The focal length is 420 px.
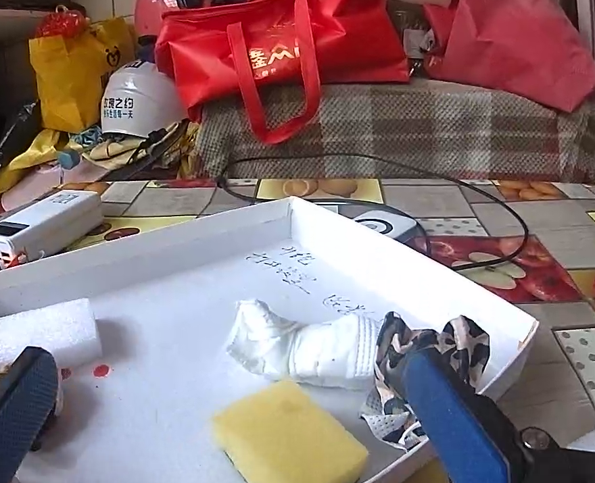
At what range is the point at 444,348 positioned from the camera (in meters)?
0.176

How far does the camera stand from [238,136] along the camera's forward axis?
0.672 meters

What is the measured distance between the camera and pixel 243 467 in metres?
0.153

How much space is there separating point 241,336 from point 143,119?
2.154 feet

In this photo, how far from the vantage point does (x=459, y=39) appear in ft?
1.923

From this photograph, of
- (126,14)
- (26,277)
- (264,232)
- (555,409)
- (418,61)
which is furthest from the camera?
(126,14)

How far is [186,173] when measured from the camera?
747 millimetres

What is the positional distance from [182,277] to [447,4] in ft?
2.289

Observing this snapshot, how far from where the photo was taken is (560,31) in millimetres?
501

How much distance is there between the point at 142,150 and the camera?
28.42 inches

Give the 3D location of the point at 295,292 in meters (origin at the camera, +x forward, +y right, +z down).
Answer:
(0.305, -0.001, 0.038)

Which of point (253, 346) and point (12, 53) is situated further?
point (12, 53)

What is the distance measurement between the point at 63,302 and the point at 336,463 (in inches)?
8.23

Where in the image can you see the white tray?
(473, 292)

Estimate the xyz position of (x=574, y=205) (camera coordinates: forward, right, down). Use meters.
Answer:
(0.448, 0.359, -0.042)

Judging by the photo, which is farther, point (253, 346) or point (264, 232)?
point (264, 232)

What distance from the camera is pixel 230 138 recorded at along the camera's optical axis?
26.65 inches

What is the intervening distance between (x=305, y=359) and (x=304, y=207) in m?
0.183
